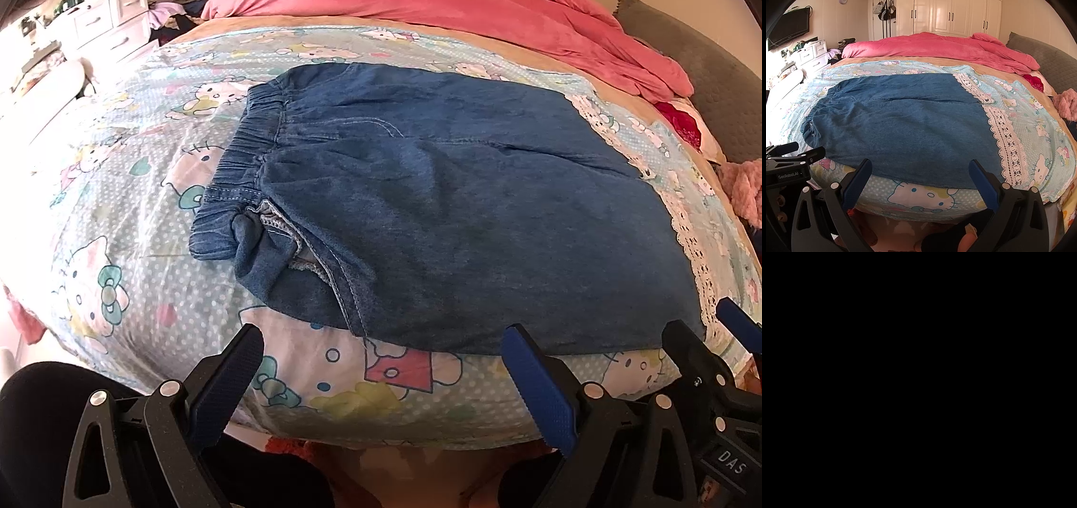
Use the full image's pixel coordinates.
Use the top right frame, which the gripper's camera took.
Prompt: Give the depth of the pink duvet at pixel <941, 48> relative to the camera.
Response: Somewhere near 67.7 cm.

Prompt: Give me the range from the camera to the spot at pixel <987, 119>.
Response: About 23.1 cm from the camera.

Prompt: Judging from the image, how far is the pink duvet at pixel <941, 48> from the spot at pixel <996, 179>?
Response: About 84.3 cm apart.

